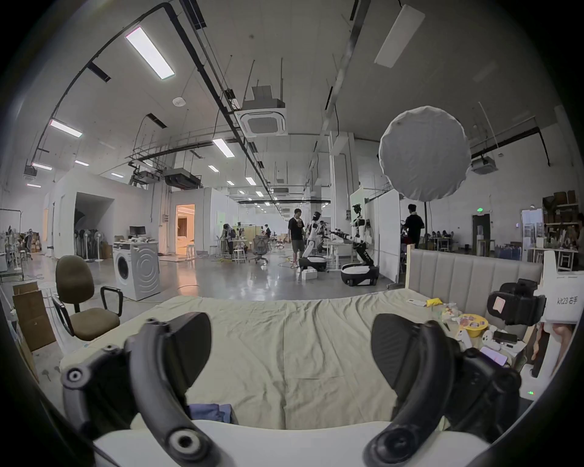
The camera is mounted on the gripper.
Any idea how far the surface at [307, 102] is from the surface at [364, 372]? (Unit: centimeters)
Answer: Best guess: 639.4cm.
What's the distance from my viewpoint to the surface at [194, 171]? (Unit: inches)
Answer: Depth: 267.3in.
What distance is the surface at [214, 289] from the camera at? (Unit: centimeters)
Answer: Close to 287.2cm.
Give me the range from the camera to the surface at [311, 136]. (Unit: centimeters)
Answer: Estimated at 662.1cm.
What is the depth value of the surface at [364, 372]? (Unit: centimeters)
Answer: The depth is 45.2cm.
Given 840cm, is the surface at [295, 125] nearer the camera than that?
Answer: yes
